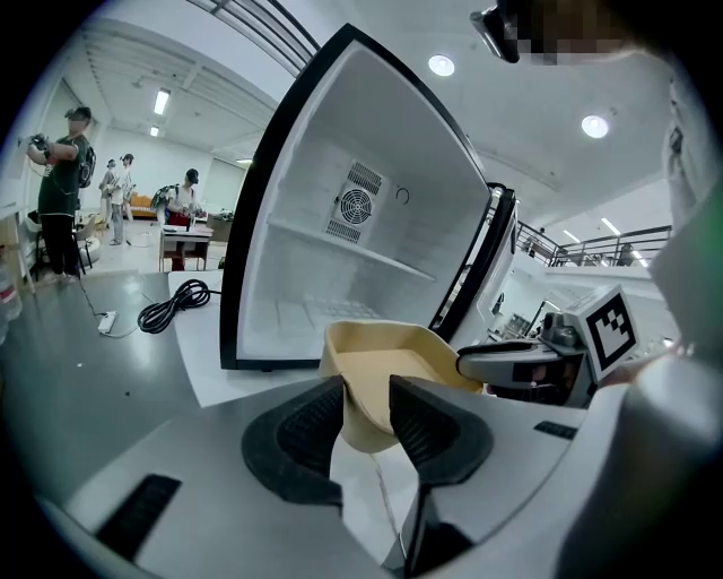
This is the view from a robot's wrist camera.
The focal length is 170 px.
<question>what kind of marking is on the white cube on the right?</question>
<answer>a black and white square marker pattern</answer>
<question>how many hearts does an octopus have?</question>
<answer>an octopus has three hearts.</answer>
<question>depth check: the tan container located at 389,360 vs pixel 212,221, which is farther</question>
<answer>pixel 212,221</answer>
<question>What is the distance between the camera and pixel 287,257?</question>
<answer>35.7 cm</answer>
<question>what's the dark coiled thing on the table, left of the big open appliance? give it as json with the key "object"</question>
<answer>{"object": "black cable"}</answer>
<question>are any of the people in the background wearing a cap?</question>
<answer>yes, the person standing at the far left has a dark cap on.</answer>
<question>What's the depth of the open mini fridge located at 362,238 in this frame?</question>
<answer>43.2 cm</answer>
